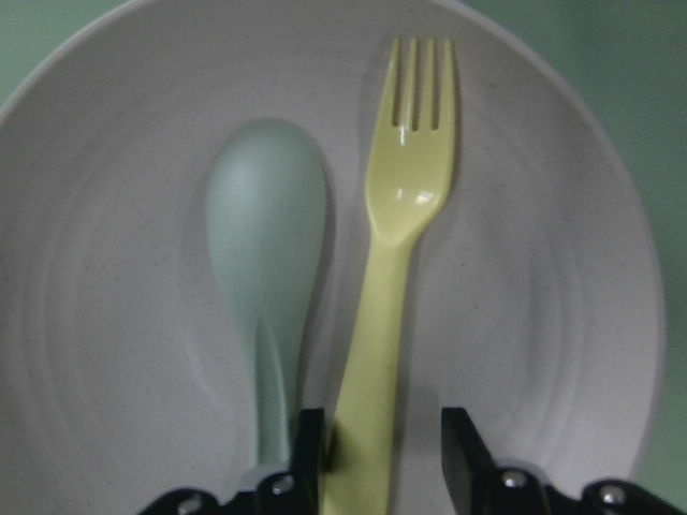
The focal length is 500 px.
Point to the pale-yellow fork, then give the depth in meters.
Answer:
[404, 216], 0.150 meters

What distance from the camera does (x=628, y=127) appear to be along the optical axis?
156 mm

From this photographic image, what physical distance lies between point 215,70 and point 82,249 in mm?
69

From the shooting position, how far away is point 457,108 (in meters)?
0.148

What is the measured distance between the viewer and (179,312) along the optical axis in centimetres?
15.9

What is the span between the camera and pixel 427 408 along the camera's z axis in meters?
0.159

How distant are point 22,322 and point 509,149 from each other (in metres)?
0.156

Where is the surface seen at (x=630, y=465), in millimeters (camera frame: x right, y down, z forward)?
(77, 55, 133)

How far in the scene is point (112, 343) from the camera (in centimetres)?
15.9

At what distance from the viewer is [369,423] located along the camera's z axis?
0.499 ft

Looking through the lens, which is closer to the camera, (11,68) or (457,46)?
(457,46)

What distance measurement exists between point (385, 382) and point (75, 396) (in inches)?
3.86

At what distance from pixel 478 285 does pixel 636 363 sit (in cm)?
4.7

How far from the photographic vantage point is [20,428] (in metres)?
0.150

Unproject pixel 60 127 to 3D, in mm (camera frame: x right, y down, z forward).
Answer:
(-81, -38, 141)

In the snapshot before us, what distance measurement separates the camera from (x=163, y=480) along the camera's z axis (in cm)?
16.1

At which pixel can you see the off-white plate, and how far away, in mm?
(538, 321), 155 mm

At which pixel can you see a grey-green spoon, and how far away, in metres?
[269,247], 0.146 metres

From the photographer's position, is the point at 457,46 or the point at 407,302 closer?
the point at 457,46
